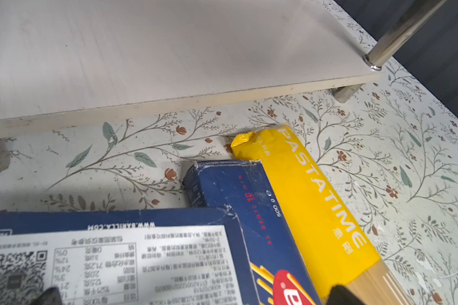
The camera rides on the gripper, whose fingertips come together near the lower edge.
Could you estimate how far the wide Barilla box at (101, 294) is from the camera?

115 mm.

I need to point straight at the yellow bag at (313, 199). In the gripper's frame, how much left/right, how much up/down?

It's 116 mm right and 68 mm down in the gripper's frame.

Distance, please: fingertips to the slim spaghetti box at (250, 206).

Something like 127 mm.

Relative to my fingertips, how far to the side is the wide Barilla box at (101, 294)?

Looks like 39 mm left.

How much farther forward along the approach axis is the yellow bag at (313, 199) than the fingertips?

147 mm more.

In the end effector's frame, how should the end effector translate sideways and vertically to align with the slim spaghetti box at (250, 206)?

It's 46 mm right and 47 mm down.

